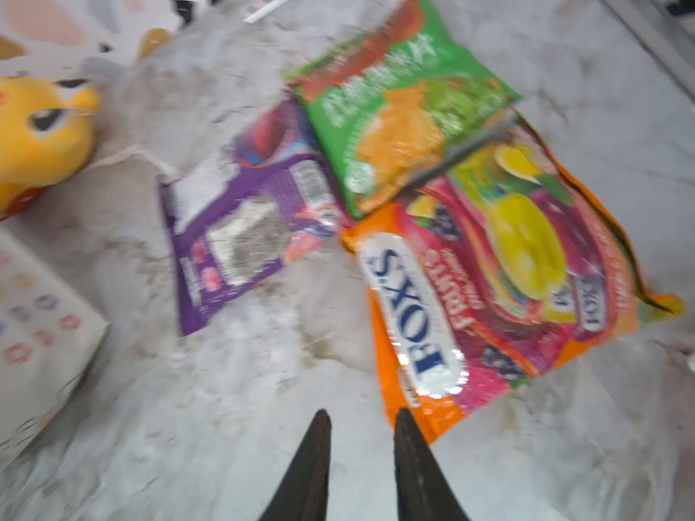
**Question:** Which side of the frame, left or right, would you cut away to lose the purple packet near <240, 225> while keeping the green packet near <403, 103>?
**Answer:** Left

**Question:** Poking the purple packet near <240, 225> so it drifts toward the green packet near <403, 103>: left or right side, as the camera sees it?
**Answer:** Left

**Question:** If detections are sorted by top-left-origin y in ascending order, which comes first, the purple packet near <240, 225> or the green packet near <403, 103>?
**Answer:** The green packet

